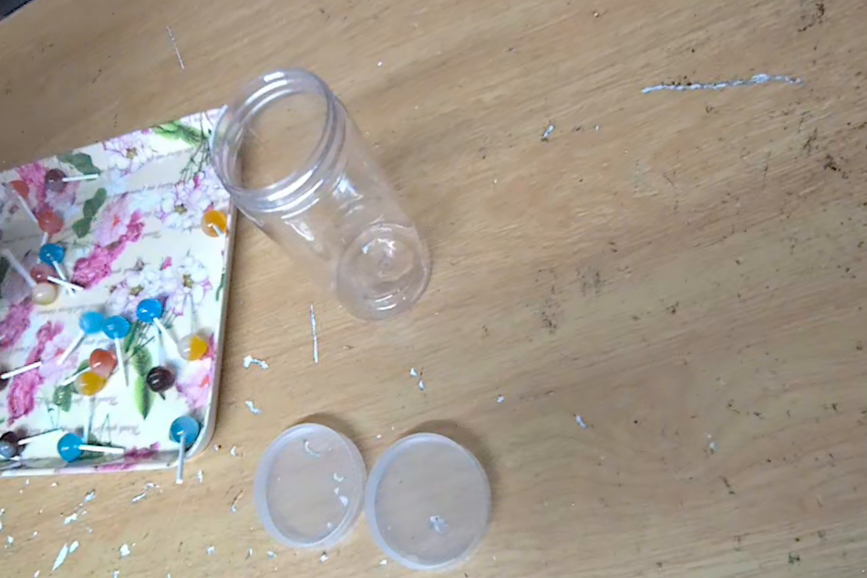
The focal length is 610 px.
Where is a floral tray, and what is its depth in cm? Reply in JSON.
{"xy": [170, 196], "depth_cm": 39.9}
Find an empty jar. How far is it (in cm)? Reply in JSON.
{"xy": [320, 196], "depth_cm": 22.3}
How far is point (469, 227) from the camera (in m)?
0.310
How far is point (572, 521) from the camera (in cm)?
25.0
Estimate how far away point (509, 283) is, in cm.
29.2
